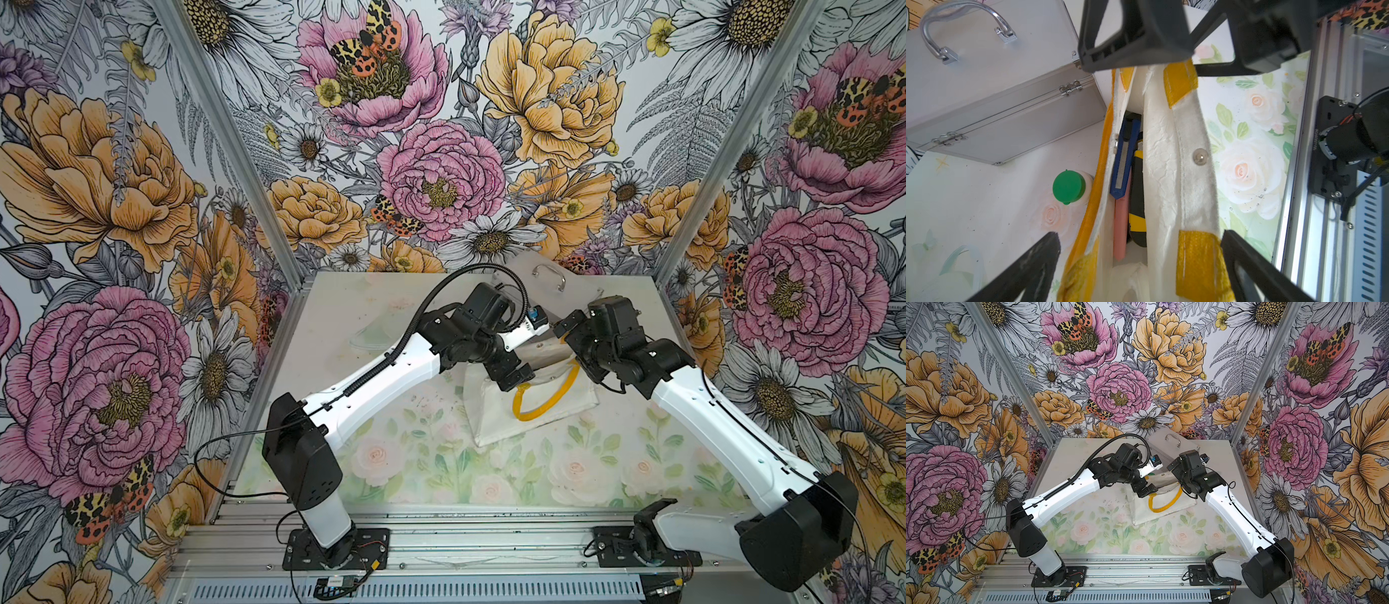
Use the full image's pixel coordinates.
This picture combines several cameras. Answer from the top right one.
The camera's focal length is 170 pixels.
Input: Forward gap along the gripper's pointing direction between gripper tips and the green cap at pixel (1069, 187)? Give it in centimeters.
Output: 11.8 cm
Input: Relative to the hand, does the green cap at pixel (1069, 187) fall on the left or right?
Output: left
